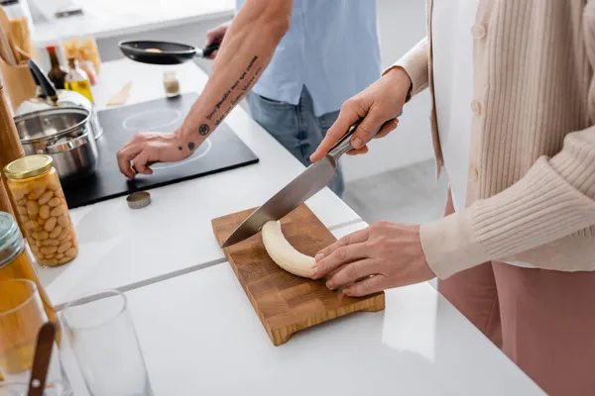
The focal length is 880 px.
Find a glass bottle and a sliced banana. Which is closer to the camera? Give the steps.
Glass bottle: pixel (78, 80), depth ≈ 225.7 cm
Sliced banana: pixel (286, 251), depth ≈ 148.3 cm
Comparison: 148.3 < 225.7
Closer: sliced banana
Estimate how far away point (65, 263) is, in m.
1.604
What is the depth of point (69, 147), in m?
1.735
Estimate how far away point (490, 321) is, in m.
1.791
